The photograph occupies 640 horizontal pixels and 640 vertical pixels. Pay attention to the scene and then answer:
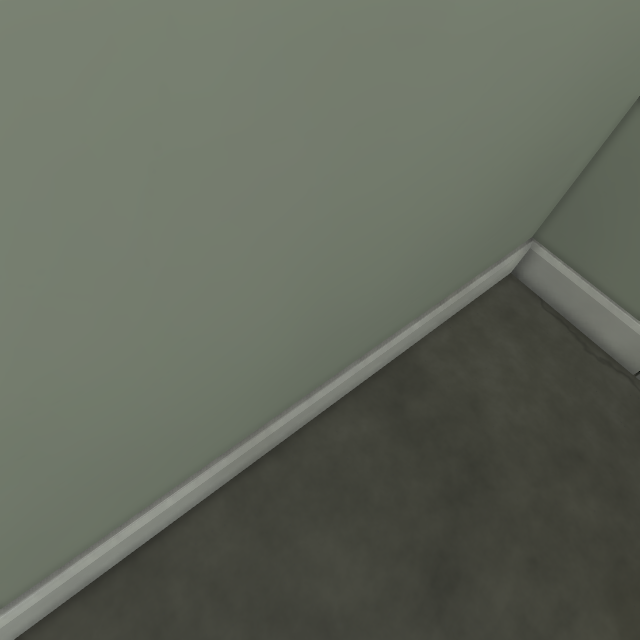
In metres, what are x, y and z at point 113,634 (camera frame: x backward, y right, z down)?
(-0.582, -0.266, 0.406)

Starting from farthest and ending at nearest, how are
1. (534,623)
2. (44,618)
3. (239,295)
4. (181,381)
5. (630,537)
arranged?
1. (630,537)
2. (534,623)
3. (44,618)
4. (181,381)
5. (239,295)

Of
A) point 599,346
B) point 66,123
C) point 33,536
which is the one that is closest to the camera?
point 66,123

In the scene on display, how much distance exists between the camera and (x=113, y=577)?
2.022 ft

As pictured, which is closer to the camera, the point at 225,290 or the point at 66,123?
the point at 66,123

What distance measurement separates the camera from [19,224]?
19.4cm

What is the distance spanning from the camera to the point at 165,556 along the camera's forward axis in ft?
2.10

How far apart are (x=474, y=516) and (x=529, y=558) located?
10.0 centimetres

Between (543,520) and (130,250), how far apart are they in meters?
0.79

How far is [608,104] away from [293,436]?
697 millimetres

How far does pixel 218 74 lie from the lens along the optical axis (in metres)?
0.21

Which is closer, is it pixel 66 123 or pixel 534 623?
pixel 66 123

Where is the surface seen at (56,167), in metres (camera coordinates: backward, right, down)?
(-0.187, -0.109, -0.063)

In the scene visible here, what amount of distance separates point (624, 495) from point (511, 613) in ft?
1.03

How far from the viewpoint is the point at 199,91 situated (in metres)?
0.20

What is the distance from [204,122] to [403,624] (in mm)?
695

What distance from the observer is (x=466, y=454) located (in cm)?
79.7

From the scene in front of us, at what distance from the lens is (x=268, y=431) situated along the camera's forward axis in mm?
668

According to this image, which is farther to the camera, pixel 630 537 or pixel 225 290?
pixel 630 537

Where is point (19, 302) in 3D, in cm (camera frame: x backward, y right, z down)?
(-22.3, -14.9, -0.9)

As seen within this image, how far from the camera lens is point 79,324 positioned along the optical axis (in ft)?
0.86

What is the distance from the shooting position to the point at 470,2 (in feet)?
0.94

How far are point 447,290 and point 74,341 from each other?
681 millimetres
